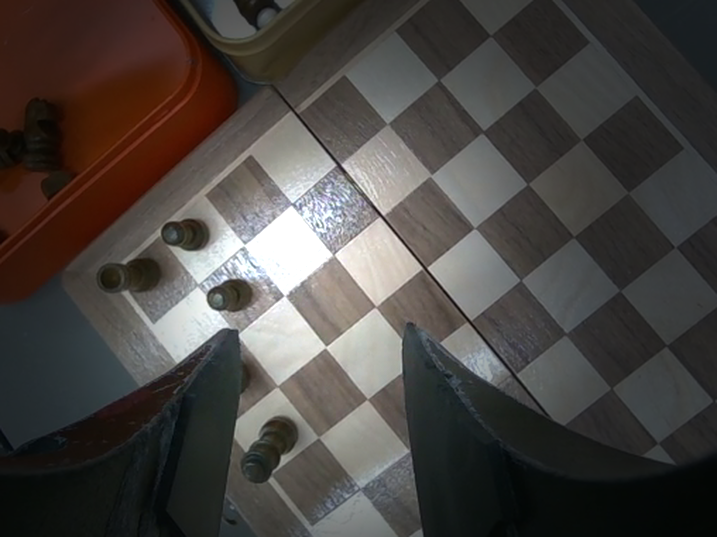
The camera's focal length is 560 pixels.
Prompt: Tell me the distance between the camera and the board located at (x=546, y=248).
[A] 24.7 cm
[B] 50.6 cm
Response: A

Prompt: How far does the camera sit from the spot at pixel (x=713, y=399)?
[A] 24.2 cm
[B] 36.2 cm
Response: A

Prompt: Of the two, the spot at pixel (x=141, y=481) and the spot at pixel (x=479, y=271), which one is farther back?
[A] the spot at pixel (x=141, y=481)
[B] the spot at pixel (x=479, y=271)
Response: B

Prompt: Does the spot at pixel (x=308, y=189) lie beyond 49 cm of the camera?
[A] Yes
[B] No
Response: B

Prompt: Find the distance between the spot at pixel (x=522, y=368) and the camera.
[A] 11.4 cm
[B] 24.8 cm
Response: B

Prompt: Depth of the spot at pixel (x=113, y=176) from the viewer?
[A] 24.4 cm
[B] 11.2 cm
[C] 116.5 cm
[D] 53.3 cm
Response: A

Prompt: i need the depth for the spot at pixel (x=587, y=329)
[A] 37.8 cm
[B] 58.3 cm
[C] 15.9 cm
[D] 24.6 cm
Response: D

